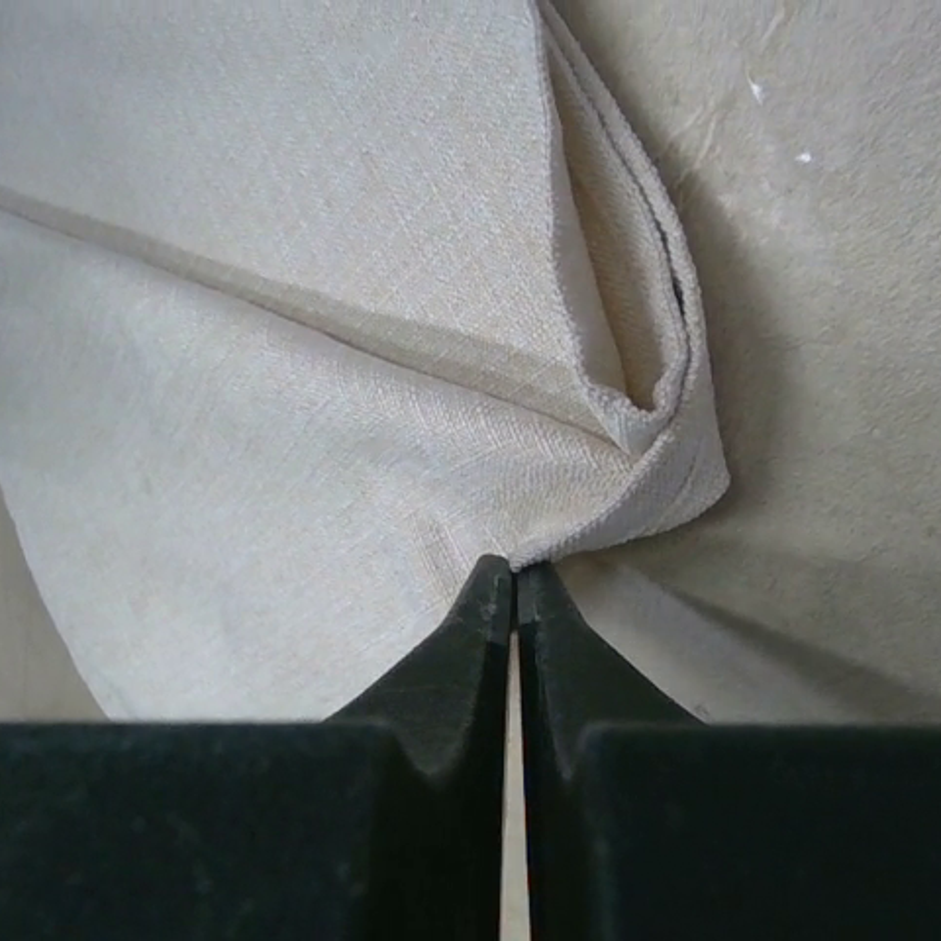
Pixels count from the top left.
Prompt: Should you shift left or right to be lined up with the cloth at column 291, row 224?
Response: Left.

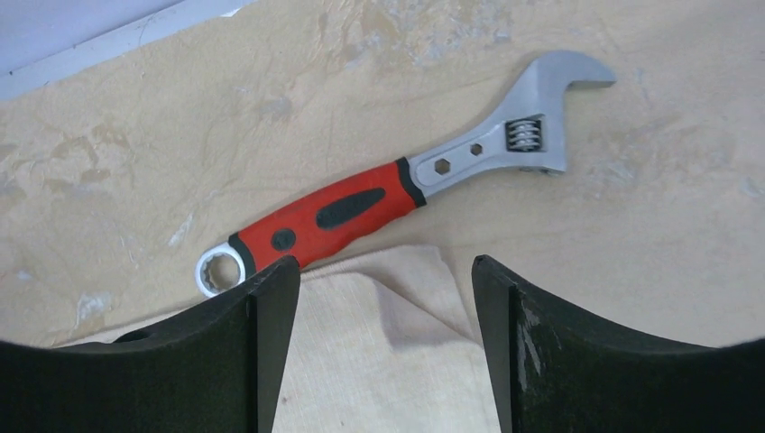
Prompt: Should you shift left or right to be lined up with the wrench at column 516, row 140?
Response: Right.

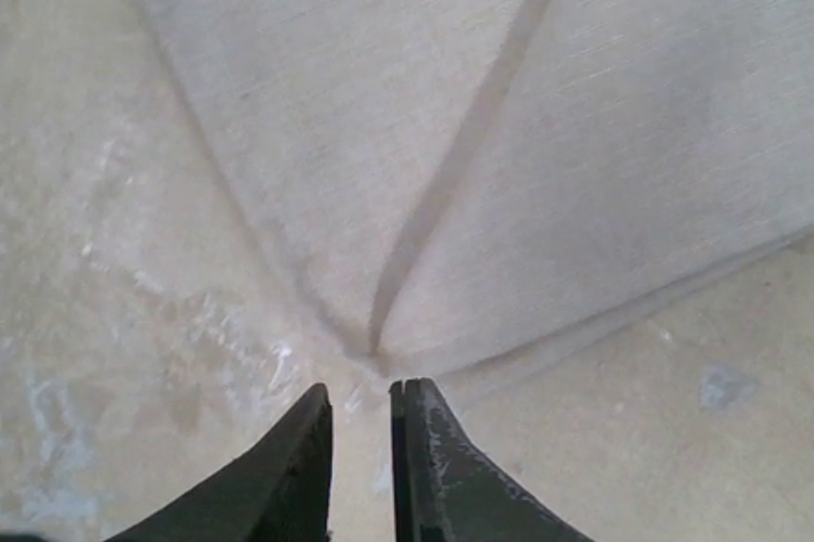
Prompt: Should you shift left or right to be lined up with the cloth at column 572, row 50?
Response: Right.

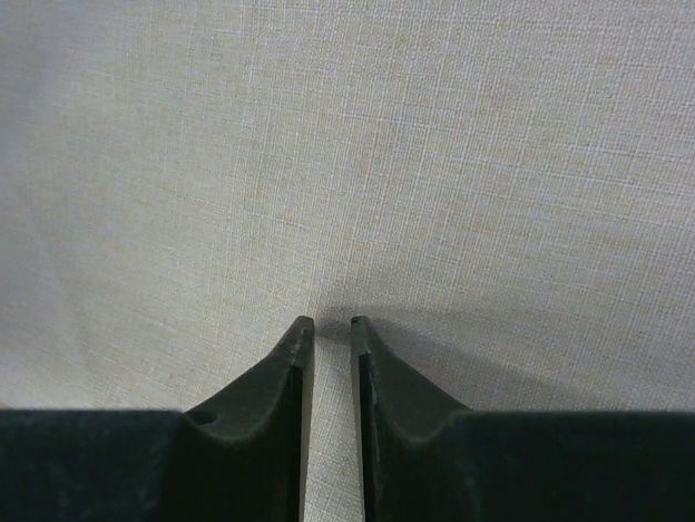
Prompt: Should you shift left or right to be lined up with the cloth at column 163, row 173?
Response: Left.

